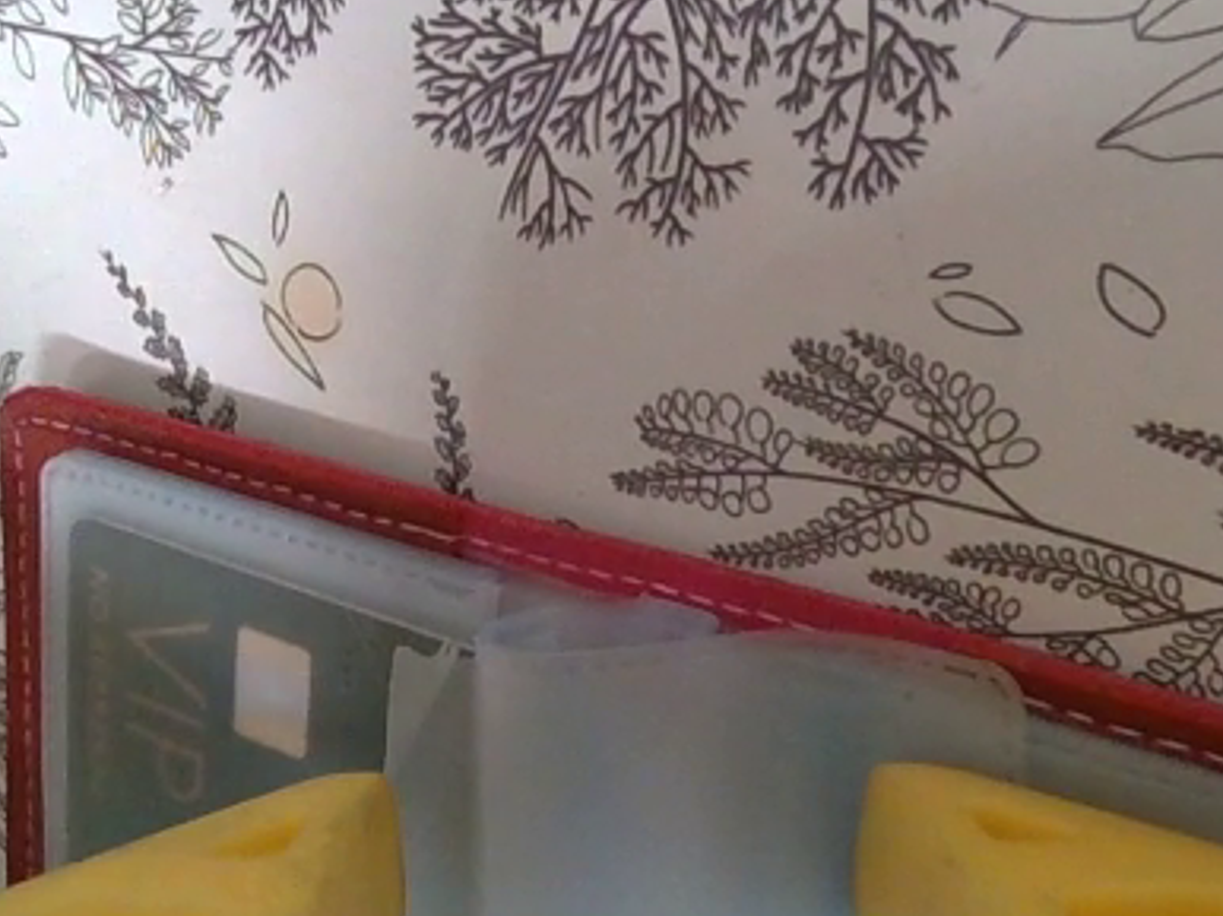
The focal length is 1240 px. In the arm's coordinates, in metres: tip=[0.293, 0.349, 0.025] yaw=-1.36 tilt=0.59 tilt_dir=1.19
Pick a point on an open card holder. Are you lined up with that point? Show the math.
Open card holder: pixel (1186, 705)
Spot straight below the gripper: (668, 799)
Gap right in the image ≈ 0.036 m
Gap up in the image ≈ 0.012 m
Image right, in the arm's axes = (cos(yaw), sin(yaw)) = (cos(-1.36), sin(-1.36)) = (0.209, -0.978)
Image up, in the arm's axes = (-sin(yaw), cos(yaw)) = (0.978, 0.209)
Move = gap right * image right + gap up * image up = 0.036 * (0.209, -0.978) + 0.012 * (0.978, 0.209) = (0.019, -0.033) m
Target = tip + move = (0.293, 0.349) + (0.019, -0.033) = (0.312, 0.316) m
Length of the move = sqrt(0.019^2 + (-0.033)^2) = 0.038 m
Lined up (within 0.02 m)? 0.038 >= 0.02, so no
